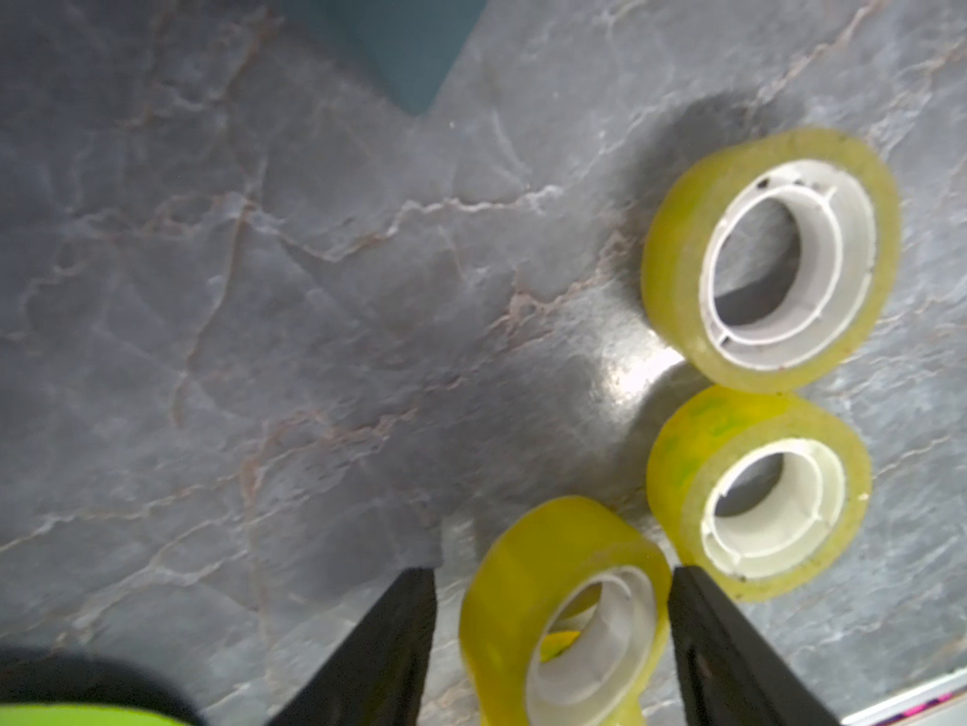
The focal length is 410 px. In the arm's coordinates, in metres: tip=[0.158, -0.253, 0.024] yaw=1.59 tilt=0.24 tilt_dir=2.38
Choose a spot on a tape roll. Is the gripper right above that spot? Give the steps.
Tape roll: at (556, 603)
Going straight down, the gripper lands at: (545, 588)
Gap right in the picture ≈ 0.000 m
Gap up in the picture ≈ 0.010 m (measured parallel to the ground, though from here the point appears below the landing spot)
Picture right, in the arm's axes = (cos(yaw), sin(yaw)) = (cos(1.59), sin(1.59)) = (-0.019, 1.000)
Picture up, in the arm's axes = (-sin(yaw), cos(yaw)) = (-1.000, -0.019)
Move = gap right * picture right + gap up * picture up = 0.000 * (-0.019, 1.000) + 0.010 * (-1.000, -0.019) = (-0.010, 0.000) m
Goal = tip + move = (0.158, -0.253) + (-0.010, 0.000) = (0.148, -0.253) m
Length of the move = sqrt((-0.010)^2 + 0.000^2) = 0.010 m
Lined up (within 0.02 m)? 0.010 < 0.02, so yes
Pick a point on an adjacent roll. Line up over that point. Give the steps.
Adjacent roll: at (760, 489)
Going straight down, the gripper lands at: (545, 588)
Gap right in the picture ≈ 0.061 m
Gap up in the picture ≈ 0.011 m
Picture right, in the arm's axes = (cos(yaw), sin(yaw)) = (cos(1.59), sin(1.59)) = (-0.019, 1.000)
Picture up, in the arm's axes = (-sin(yaw), cos(yaw)) = (-1.000, -0.019)
Move = gap right * picture right + gap up * picture up = 0.061 * (-0.019, 1.000) + 0.011 * (-1.000, -0.019) = (-0.012, 0.061) m
Goal = tip + move = (0.158, -0.253) + (-0.012, 0.061) = (0.146, -0.192) m
Length of the move = sqrt((-0.012)^2 + 0.061^2) = 0.062 m
Already lined up (within 0.02 m)? 0.062 >= 0.02, so no
